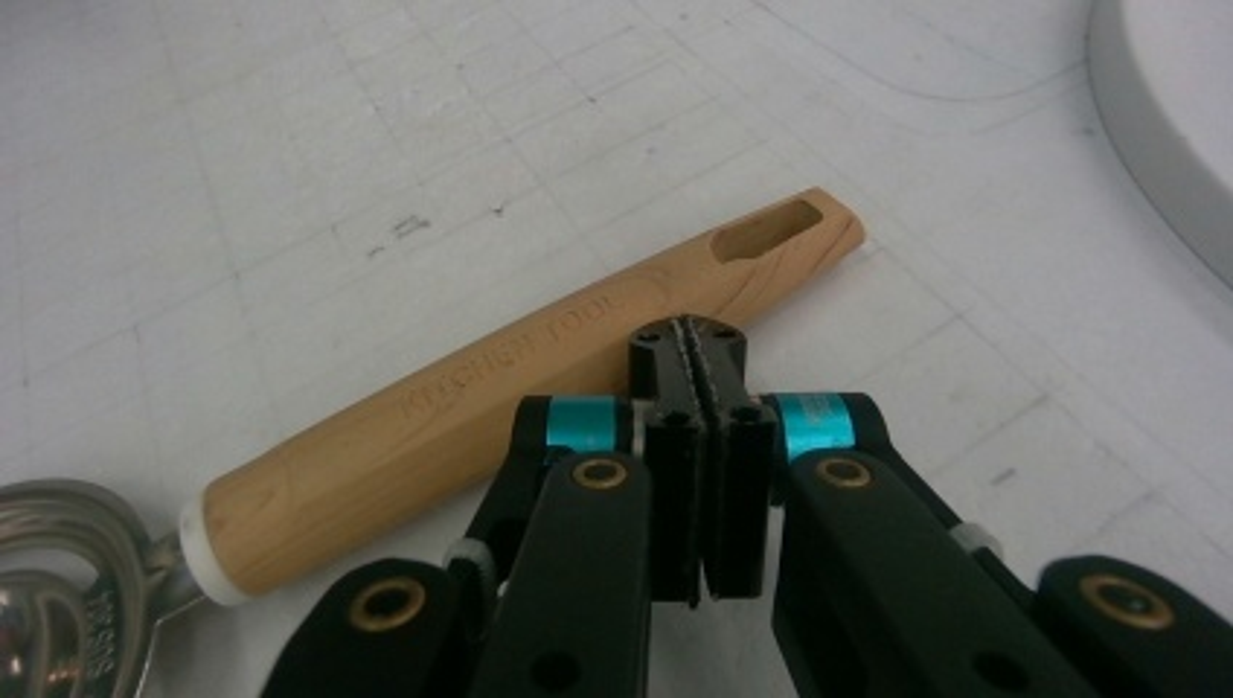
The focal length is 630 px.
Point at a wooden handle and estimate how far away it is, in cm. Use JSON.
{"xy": [408, 446], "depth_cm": 10.1}
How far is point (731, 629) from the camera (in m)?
0.092
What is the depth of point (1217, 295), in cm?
11.0
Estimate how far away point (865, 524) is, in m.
0.059
